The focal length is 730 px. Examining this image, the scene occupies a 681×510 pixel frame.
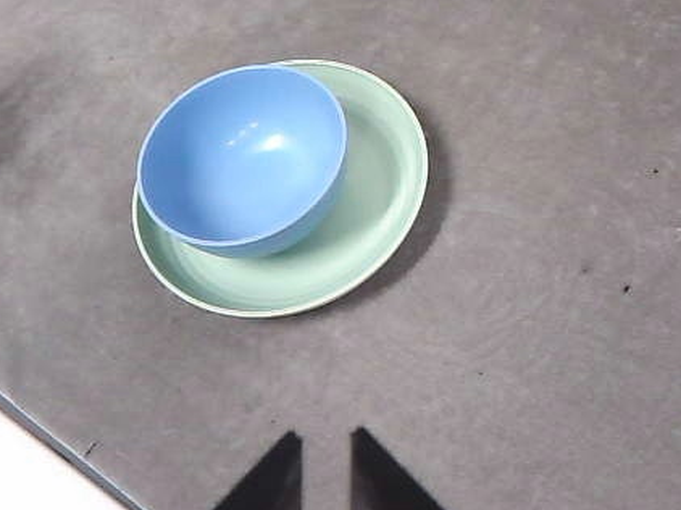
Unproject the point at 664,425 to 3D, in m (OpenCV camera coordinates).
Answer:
(0.167, 0.088, 0.379)

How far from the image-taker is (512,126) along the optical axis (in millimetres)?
482

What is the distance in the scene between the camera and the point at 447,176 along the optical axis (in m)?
0.474

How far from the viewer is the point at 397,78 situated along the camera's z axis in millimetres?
522

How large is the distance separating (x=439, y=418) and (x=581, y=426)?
2.91 inches

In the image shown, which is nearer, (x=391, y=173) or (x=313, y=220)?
(x=313, y=220)

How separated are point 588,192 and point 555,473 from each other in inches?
6.76

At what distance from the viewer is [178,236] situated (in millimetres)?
427

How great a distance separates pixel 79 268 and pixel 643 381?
14.22 inches

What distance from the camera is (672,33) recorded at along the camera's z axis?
493 mm

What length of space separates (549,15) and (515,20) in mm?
23

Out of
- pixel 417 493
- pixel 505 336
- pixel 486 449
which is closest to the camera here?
pixel 417 493

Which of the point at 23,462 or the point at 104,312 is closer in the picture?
the point at 23,462

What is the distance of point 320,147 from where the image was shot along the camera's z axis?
0.474 meters

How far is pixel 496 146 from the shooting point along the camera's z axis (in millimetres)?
478

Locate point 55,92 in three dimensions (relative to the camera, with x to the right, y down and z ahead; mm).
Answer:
(-227, -130, 583)

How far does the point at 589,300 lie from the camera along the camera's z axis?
0.416m

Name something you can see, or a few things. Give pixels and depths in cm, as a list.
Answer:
- bowl [242,158]: 49.7 cm
- plate [375,204]: 46.7 cm
